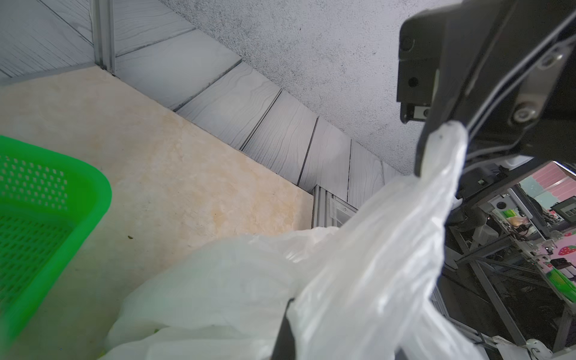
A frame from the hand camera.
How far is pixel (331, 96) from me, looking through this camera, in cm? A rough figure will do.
approx. 59 cm
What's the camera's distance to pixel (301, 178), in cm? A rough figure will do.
approx. 74 cm
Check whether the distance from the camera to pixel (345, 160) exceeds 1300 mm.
no
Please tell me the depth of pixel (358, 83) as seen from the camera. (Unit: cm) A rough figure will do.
approx. 56 cm
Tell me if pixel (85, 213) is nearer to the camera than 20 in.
yes
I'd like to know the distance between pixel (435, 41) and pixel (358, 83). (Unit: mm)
approx. 494 mm
